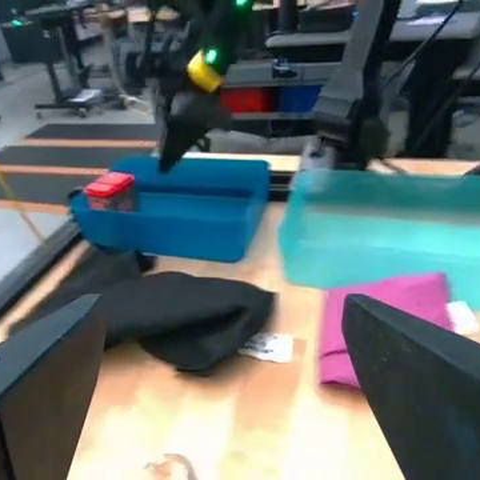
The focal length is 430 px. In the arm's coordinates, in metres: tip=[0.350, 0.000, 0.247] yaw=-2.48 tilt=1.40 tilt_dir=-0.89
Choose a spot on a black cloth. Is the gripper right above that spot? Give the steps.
Black cloth: at (191, 315)
Where the gripper would land: below the image
Error right in the image ≈ -0.020 m
Error up in the image ≈ 0.241 m
Image right, in the arm's axes = (cos(yaw), sin(yaw)) = (cos(-2.48), sin(-2.48)) = (-0.789, -0.614)
Image up, in the arm's axes = (-sin(yaw), cos(yaw)) = (0.614, -0.789)
Move = error right · image right + error up · image up = -0.020 · (-0.789, -0.614) + 0.241 · (0.614, -0.789) = (0.164, -0.178) m
New position = tip + move = (0.350, 0.000) + (0.164, -0.178) = (0.514, -0.178) m
Length of the move = √(0.164² + (-0.178)²) = 0.242 m
Lined up (within 0.02 m)? 0.242 ≥ 0.02, so no
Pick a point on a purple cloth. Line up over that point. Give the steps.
Purple cloth: at (415, 294)
Where the gripper would land: below the image
Error right in the image ≈ 0.185 m
Error up in the image ≈ 0.232 m
Image right, in the arm's axes = (cos(yaw), sin(yaw)) = (cos(-2.48), sin(-2.48)) = (-0.789, -0.614)
Image up, in the arm's axes = (-sin(yaw), cos(yaw)) = (0.614, -0.789)
Move = error right · image right + error up · image up = 0.185 · (-0.789, -0.614) + 0.232 · (0.614, -0.789) = (-0.004, -0.297) m
New position = tip + move = (0.350, 0.000) + (-0.004, -0.297) = (0.346, -0.297) m
Length of the move = √((-0.004)² + (-0.297)²) = 0.297 m
Lined up before the move (within 0.02 m)? 0.297 ≥ 0.02, so no
